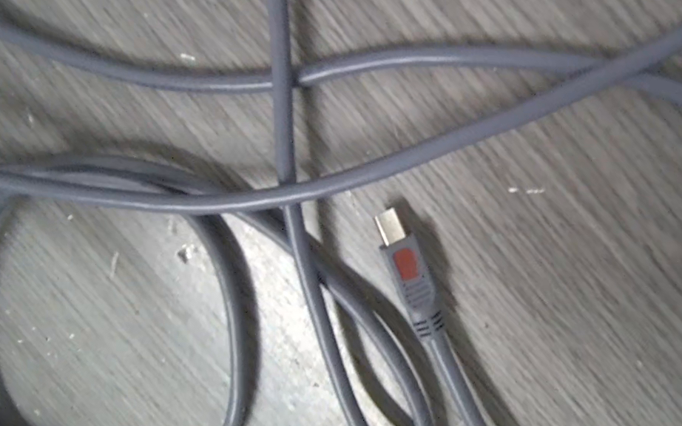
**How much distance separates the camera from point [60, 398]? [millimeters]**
192 mm

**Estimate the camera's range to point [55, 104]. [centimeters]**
16.4 cm

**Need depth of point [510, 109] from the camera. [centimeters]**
11.1 cm

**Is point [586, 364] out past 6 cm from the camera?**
yep

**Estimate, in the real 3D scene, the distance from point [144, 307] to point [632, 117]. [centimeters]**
15.1 cm

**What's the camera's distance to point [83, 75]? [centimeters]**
15.9 cm

